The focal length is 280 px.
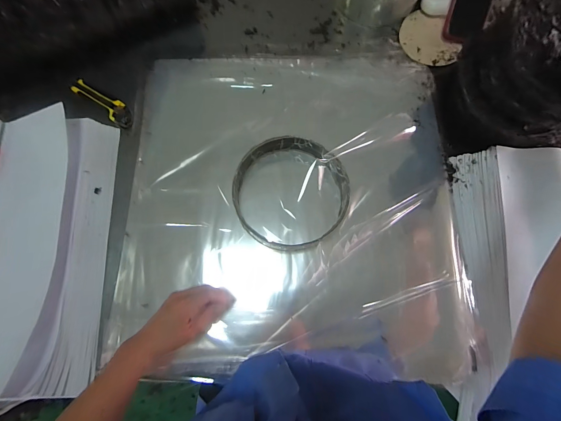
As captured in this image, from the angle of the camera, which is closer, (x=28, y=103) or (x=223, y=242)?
(x=223, y=242)

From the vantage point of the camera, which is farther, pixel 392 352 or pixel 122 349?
pixel 392 352

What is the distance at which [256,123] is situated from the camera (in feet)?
1.755

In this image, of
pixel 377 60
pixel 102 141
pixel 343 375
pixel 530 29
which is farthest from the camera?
pixel 377 60

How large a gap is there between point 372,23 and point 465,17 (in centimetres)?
17.9

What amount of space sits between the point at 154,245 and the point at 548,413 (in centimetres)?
48.8

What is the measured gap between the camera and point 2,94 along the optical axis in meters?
0.533

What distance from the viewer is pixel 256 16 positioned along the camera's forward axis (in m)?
0.628

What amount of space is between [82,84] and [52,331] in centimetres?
45.6

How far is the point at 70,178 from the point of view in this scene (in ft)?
1.554

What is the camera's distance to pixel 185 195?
48.4 cm

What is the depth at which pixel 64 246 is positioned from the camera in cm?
44.9

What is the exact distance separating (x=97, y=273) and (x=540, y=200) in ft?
2.439

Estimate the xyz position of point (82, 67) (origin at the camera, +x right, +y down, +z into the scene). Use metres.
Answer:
(-0.399, -0.288, 0.567)

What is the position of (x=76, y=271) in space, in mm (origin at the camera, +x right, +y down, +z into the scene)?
(-335, 101, 458)

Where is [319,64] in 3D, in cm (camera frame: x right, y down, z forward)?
(8.1, -30.3, 58.8)

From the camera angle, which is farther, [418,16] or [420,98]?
[418,16]

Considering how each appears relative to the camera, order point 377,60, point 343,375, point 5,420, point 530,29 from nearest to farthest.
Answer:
point 343,375
point 530,29
point 377,60
point 5,420

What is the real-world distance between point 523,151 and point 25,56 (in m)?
0.911

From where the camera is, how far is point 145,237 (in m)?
0.466

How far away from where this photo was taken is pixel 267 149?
501mm

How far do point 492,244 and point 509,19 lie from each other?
0.336 meters

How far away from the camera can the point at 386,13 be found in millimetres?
604
